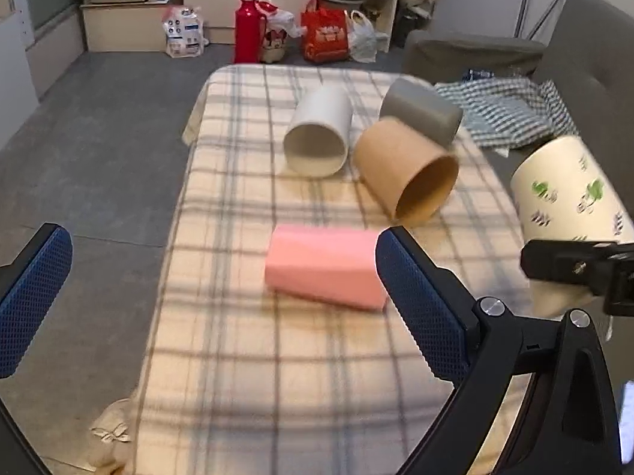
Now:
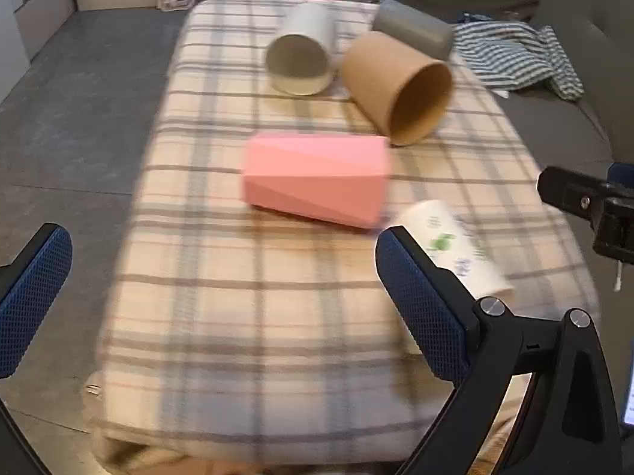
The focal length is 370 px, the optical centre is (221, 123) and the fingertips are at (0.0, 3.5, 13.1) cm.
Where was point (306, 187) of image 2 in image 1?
[321, 276]
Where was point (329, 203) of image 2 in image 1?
[341, 289]
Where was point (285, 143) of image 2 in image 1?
[304, 237]
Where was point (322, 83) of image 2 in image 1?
[336, 165]
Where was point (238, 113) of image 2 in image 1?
[256, 195]
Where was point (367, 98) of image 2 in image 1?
[377, 181]
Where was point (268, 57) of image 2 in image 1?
[285, 140]
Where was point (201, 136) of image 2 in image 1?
[222, 217]
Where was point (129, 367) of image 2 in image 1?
[160, 428]
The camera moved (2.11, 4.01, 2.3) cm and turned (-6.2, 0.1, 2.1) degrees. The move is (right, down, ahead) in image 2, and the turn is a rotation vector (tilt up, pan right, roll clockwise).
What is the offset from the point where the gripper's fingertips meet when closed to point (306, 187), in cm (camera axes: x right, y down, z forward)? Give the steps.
Match in image 1: (321, 276)
Lens distortion: too large to triangulate
Depth by eye ≈ 23.1 cm
Right of the camera = (x - centre x) × depth / focal length = (306 - 221) × 23.1 / 370 = 5.3 cm
Down from the camera = (y - centre y) × depth / focal length = (187 - 123) × 23.1 / 370 = 4.0 cm
From the fingertips = (right, down, depth) - fingertips = (5.3, 4.0, 23.1) - (0.0, 3.5, 13.1) = (5.3, 0.5, 10.0) cm
Between the fingers? no
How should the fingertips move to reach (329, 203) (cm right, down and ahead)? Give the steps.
Match in image 1: (341, 289)
Lens distortion: too large to triangulate
Depth by eye ≈ 22.8 cm
Right of the camera ≈ 7.0 cm
Down from the camera ≈ 5.2 cm
From the fingertips = (right, down, depth) - fingertips = (7.0, 5.2, 22.8) - (0.0, 3.5, 13.1) = (7.0, 1.7, 9.7) cm
Between the fingers? no
